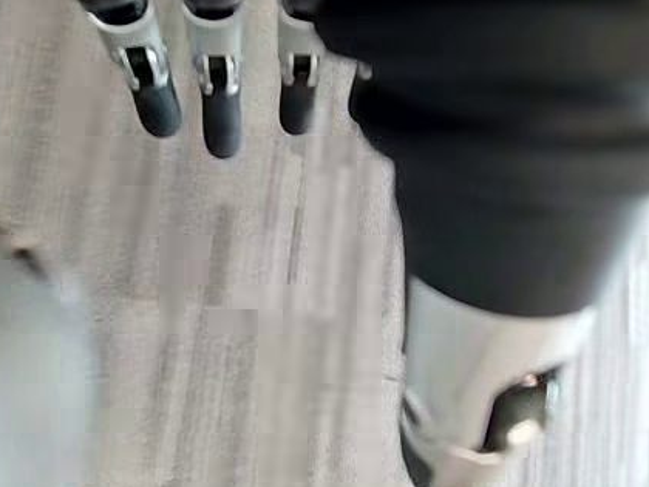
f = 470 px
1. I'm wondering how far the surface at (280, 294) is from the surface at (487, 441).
26.8 inches.
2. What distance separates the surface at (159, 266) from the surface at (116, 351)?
4.9 inches.
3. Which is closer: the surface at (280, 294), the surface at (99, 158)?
The surface at (99, 158).
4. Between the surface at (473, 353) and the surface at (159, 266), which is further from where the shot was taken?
The surface at (159, 266).
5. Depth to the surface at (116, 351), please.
23.2 inches.
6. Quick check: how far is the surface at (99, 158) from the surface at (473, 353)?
24.0 inches.
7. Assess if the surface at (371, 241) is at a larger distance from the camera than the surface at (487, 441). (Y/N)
Y.
